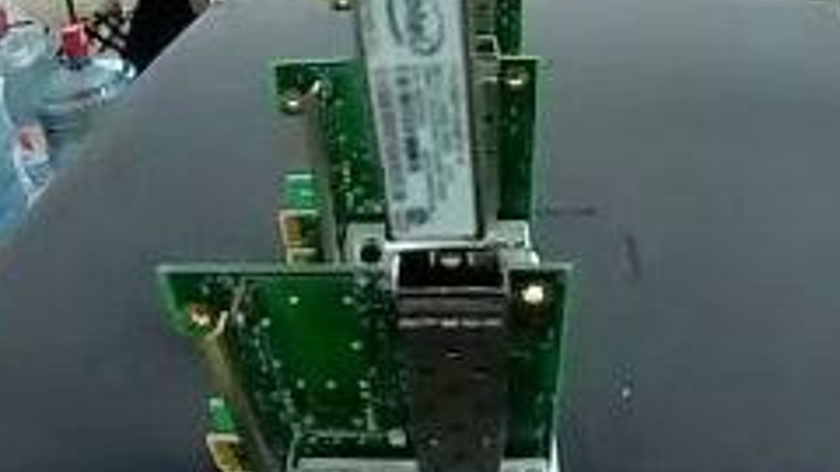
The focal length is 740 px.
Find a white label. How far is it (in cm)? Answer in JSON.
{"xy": [411, 12], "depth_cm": 8.9}
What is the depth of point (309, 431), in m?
0.13
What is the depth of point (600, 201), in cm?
38.7
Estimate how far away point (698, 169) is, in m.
0.41
